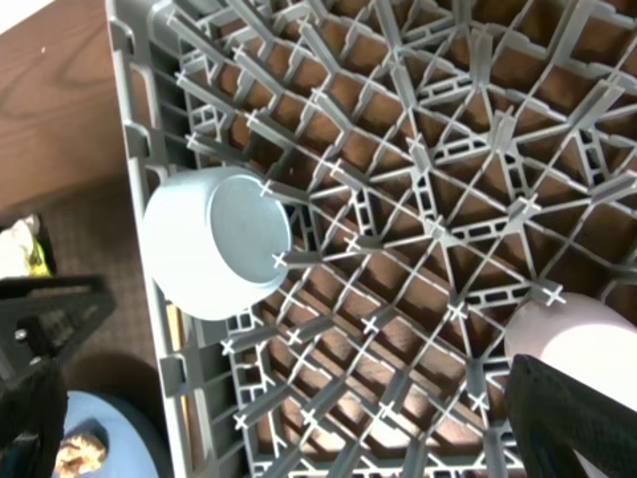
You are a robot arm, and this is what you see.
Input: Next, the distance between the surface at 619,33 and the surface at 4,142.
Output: 25.7 inches
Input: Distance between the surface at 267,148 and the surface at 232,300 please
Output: 6.9 inches
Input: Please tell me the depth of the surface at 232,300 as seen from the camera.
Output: 11.0 inches
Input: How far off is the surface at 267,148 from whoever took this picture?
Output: 15.8 inches
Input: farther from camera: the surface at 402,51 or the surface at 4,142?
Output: the surface at 4,142
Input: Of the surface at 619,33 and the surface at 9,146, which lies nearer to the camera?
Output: the surface at 619,33
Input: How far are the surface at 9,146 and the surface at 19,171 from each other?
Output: 1.6 inches
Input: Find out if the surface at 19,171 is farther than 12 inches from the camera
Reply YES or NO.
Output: YES
